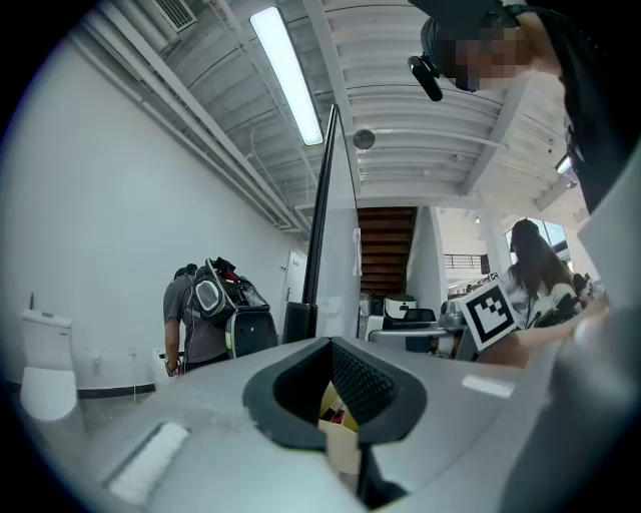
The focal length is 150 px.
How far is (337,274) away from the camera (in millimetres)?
358

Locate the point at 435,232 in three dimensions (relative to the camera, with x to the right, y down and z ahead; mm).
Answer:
(1627, -358, 1880)

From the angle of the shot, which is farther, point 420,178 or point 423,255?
point 423,255

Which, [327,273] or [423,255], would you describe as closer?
[327,273]

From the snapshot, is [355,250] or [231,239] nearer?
[355,250]

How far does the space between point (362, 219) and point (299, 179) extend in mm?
1280

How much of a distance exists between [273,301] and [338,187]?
9.787ft

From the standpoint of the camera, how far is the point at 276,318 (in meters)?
3.000

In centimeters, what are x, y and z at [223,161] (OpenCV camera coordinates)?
(-130.5, -127.0, 159.5)

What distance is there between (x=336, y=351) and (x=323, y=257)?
0.518ft

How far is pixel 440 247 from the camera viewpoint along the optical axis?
5.882 ft

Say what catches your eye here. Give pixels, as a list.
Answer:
- long fluorescent ceiling tube (287, 75)
- ribbed white ceiling (421, 101)

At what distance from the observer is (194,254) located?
155.8 centimetres

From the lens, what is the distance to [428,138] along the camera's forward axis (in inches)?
49.88

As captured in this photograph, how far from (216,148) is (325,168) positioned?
1966 millimetres

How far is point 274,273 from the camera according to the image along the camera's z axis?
118.18 inches

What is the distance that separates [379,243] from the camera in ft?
9.667

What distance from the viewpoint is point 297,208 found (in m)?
2.579
